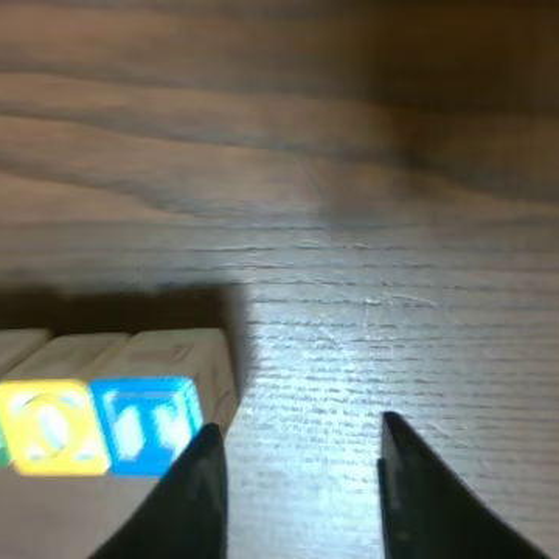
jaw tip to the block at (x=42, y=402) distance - 3 in.
